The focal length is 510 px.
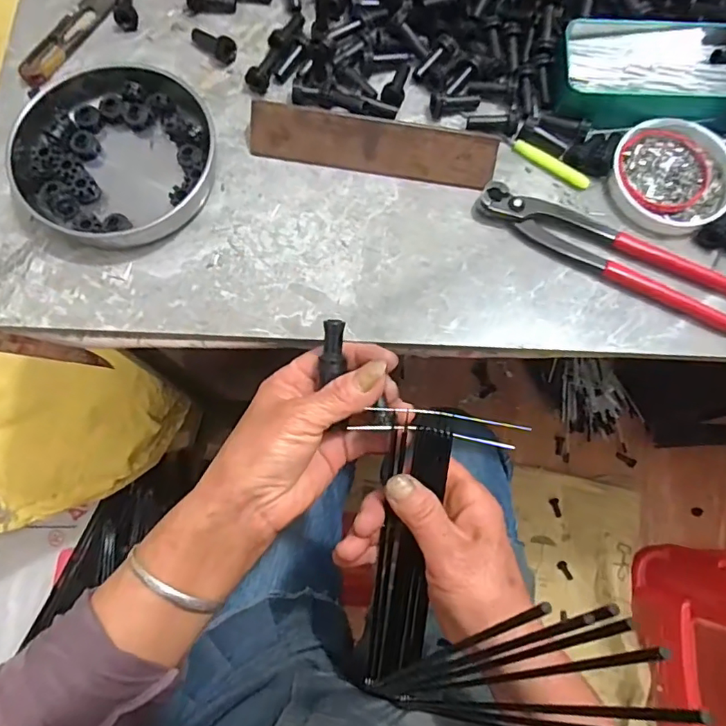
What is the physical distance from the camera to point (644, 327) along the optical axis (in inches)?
14.31

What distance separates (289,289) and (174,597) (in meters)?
0.210

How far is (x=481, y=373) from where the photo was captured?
1179 millimetres

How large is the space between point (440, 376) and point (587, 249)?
80.2 centimetres

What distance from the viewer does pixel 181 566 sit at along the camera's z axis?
272 millimetres

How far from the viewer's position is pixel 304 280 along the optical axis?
0.374m

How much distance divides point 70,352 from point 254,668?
34.6 centimetres

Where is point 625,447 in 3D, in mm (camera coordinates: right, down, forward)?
(586, 191, 1130)

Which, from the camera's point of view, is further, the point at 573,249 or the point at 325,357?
the point at 573,249

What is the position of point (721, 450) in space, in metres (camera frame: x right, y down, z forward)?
(0.785, 0.193, 1.104)

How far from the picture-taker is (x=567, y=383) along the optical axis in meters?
1.146

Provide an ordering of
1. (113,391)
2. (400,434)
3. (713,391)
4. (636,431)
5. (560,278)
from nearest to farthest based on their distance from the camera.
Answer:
(400,434) → (560,278) → (113,391) → (713,391) → (636,431)

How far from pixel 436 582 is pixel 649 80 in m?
0.400

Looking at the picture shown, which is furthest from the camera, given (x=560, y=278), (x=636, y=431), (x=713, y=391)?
(x=636, y=431)

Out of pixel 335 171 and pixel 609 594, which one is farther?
pixel 609 594

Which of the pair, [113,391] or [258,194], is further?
[113,391]

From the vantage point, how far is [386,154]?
0.390 meters

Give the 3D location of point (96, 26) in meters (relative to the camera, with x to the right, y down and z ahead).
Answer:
(-0.220, -0.278, 0.444)

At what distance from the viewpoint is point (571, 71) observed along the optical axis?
401mm

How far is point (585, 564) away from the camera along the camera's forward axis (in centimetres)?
105.3

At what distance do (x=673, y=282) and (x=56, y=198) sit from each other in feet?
1.475

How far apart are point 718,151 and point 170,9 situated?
1.491 ft

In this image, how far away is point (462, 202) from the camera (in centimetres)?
39.3
